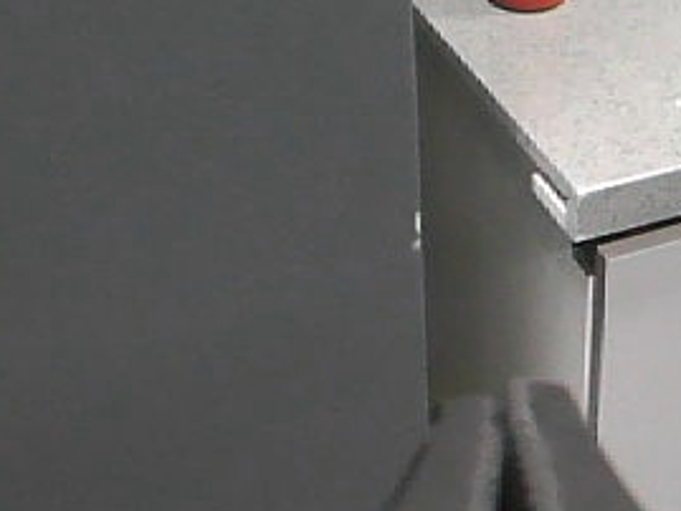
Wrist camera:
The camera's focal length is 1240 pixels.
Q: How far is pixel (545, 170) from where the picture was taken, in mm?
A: About 805 millimetres from the camera.
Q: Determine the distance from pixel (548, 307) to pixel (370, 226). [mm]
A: Somewhere around 282 millimetres.
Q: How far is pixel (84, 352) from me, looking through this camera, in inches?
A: 25.6 inches.
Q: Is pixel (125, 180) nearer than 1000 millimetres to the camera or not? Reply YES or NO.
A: YES
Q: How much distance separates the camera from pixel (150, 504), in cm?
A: I'd say 72.0 centimetres.
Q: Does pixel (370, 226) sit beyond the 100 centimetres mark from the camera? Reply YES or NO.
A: NO
